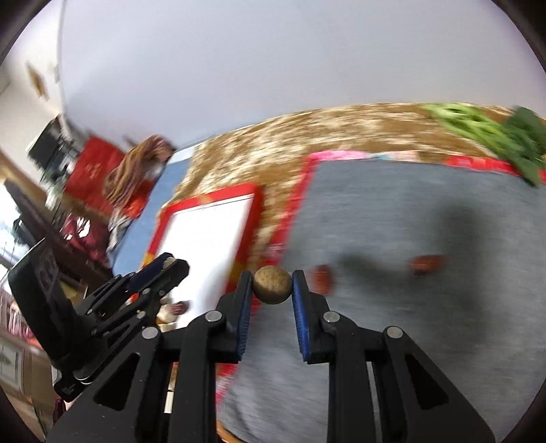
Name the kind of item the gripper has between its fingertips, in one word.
Fruit
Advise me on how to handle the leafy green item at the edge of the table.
Grip it gently to avoid crushing the leaves.
Depth estimate for the spot at pixel (192, 185), please. [millimetres] Leave out the unit.
434
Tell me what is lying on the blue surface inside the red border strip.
The surface inside the red border is grey, not blue, and a couple of small reddish-brown objects are lying on it.
